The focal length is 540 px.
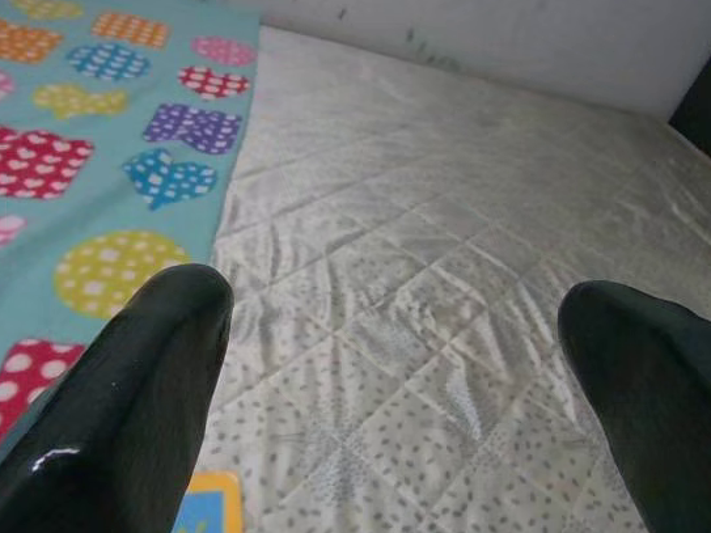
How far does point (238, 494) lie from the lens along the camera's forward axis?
423mm

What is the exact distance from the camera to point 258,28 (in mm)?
1246

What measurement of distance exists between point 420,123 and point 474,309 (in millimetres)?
553

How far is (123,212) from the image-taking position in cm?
64.6

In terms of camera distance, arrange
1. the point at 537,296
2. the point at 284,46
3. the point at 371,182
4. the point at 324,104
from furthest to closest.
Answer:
the point at 284,46
the point at 324,104
the point at 371,182
the point at 537,296

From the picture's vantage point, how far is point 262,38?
4.025 feet

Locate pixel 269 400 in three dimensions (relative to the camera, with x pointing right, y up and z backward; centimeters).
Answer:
(-8.2, -12.6, -50.5)

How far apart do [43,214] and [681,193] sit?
1265 mm

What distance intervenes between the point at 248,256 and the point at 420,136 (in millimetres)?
539

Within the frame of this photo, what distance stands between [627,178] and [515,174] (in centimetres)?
33.6

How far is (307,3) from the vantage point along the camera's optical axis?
131.3 centimetres

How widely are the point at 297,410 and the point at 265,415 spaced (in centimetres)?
3.1

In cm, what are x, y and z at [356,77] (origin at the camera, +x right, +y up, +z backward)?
(0.3, 42.8, -120.8)

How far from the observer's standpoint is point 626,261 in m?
0.890

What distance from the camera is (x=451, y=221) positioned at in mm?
835

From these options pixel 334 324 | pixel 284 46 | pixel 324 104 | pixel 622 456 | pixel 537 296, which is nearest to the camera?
pixel 622 456

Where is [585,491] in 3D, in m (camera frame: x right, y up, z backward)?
(0.224, -0.219, -0.513)

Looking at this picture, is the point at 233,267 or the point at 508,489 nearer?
the point at 508,489

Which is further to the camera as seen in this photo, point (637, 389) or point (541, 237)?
point (541, 237)

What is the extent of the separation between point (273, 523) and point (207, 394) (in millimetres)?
378

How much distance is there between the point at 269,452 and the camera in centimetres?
46.6

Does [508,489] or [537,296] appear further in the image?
[537,296]

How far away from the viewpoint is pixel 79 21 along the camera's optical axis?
100.9 centimetres
